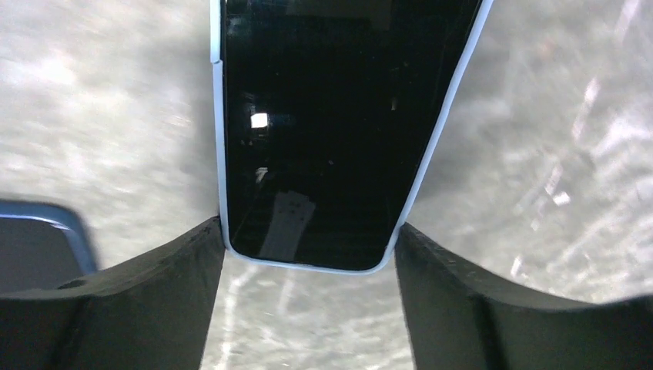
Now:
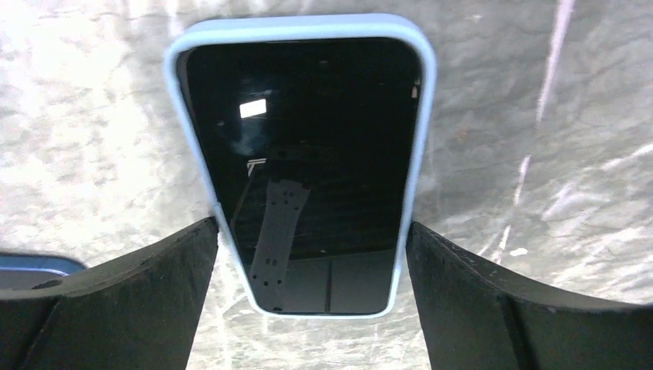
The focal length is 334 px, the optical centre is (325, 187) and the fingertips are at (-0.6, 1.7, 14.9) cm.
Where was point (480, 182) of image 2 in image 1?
[548, 110]
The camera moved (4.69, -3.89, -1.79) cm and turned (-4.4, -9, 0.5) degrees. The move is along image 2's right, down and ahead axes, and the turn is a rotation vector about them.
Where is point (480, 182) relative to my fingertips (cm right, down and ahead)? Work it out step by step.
Match in image 1: (548, 110)
Lens distortion: small
Corrected for the turn = (548, 110) rotated by (4.4, 9, -0.5) degrees = (639, 67)
Disparity in x = 639 − 480 = 159 px
Pixels from centre = 639 − 325 = 314 px
Depth = (focal length × move right − pixels from centre × move ahead) / disparity = (334 × 4.69 − 314 × (-1.79)) / 159 = (1566.46 − (-562.06)) / 159 = 2128.52 / 159 = 13.4 cm
Right of the camera = (x − centre x) × depth / focal length = (480 − 325) × 13.4 / 334 = 6.2 cm
Down from the camera = (y − centre y) × depth / focal length = (182 − 187) × 13.4 / 334 = -0.2 cm
From the fingertips = (right, down, depth) − fingertips = (6.2, -0.2, 13.4) − (-0.6, 1.7, 14.9) = (6.8, -1.9, -1.5) cm
Would closing now pinch that exact spot? no
